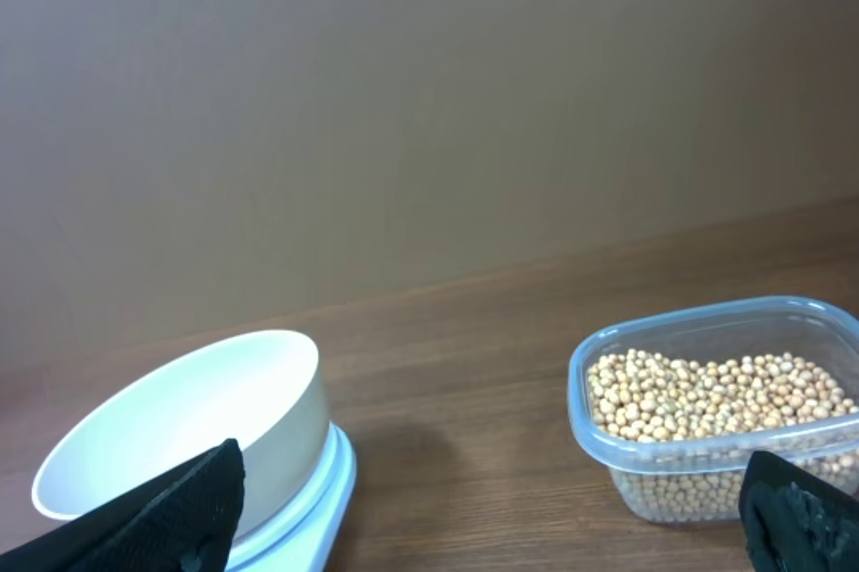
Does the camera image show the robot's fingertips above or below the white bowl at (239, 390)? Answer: In the camera image, the robot's fingertips are below the white bowl at (239, 390).
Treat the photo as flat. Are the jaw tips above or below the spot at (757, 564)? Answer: The jaw tips appear above the spot at (757, 564) in the photo.
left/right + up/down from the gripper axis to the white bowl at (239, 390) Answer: It's 19.7 cm left and 16.5 cm down in the gripper's frame.
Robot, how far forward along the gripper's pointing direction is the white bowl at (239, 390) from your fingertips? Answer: Still 25.0 cm.
